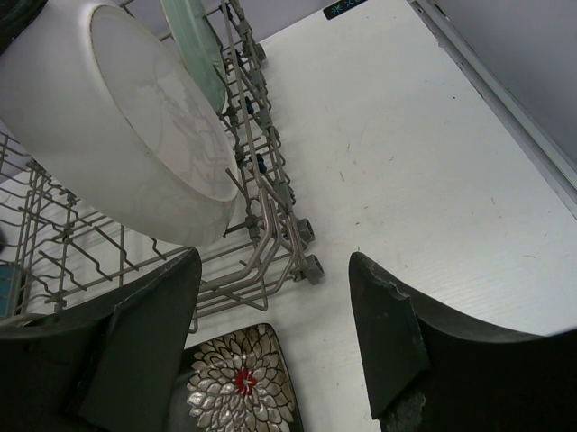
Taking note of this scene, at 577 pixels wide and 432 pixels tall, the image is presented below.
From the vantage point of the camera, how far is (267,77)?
1.876 ft

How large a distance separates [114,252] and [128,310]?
474 millimetres

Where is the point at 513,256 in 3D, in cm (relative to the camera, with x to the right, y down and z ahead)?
(21.7, 3.4, 33.8)

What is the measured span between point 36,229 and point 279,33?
52.6 centimetres

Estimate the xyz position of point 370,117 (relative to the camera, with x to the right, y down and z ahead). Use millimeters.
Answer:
(108, -137, 465)

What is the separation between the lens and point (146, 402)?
9.5 centimetres

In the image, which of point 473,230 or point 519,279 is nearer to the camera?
point 519,279

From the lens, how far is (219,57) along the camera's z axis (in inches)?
18.09

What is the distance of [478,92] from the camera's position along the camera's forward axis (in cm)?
42.5

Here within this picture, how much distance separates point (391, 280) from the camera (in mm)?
110

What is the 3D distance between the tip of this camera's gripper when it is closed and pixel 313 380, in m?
0.257

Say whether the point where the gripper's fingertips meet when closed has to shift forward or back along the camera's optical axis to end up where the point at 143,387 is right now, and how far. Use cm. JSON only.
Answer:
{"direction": "back", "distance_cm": 5.6}

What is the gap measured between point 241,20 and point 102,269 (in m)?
0.414

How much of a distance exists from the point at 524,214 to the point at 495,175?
5.1 centimetres

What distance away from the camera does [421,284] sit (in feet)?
1.175

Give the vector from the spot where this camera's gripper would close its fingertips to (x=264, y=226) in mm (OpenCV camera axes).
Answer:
(-12, -13, 122)

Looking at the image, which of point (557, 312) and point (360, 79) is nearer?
point (557, 312)

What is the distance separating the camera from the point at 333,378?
35.3cm

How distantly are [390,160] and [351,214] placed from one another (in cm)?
8.4

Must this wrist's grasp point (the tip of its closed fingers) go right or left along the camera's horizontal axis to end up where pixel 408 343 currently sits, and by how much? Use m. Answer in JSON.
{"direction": "right", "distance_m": 0.033}

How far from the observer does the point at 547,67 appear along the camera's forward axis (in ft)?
1.185

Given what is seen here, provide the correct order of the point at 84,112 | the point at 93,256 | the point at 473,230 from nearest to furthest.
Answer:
the point at 84,112 < the point at 473,230 < the point at 93,256

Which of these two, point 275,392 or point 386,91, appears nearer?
point 275,392

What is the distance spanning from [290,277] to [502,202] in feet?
0.782

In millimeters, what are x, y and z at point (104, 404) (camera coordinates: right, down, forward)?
(-39, 39, 74)

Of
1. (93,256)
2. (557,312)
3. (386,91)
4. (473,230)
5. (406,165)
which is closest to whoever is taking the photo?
(557,312)

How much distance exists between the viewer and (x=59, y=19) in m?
0.183
